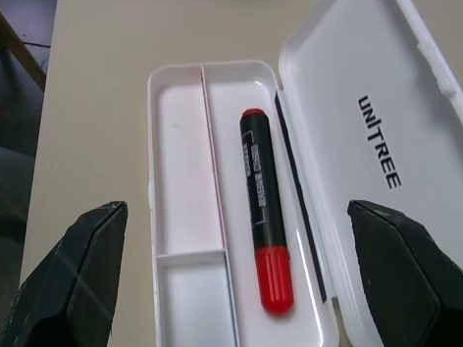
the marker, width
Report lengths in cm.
Roughly 1.6 centimetres.
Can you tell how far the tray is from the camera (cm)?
Roughly 24.2 centimetres.
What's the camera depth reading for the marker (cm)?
Roughly 20.9 centimetres.
